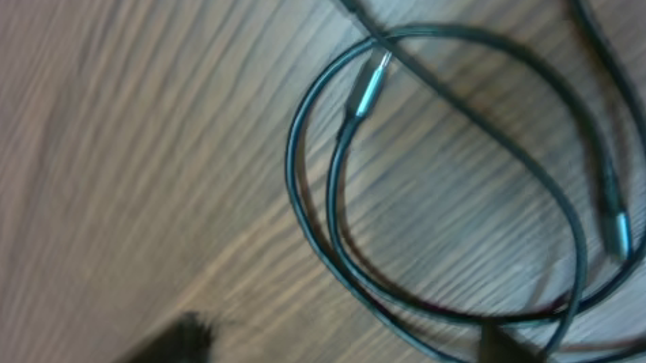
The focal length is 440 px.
Give me the direct distance from point (643,314) to point (83,99). [cm] Say it as you would aloud.
=> twenty-nine centimetres
Please tell me the depth of point (237,207) as seen from the camera. [cm] Say it as you would aloud.
=> twenty-three centimetres
Find which of point (643,314) and point (83,99) lies farther from the camera.
=> point (83,99)
Find the distance between point (308,139) and the camera. [cm] Say it as you would aloud.
=> twenty centimetres
How far are point (308,139) and point (98,44) from each other? [cm] Say it as you would aloud.
=> eleven centimetres
Say the depth of point (589,297). [cm] Say it as you would aloud.
=> nineteen centimetres
the depth at point (332,128)? [cm] Say it as you would aloud.
=> twenty centimetres
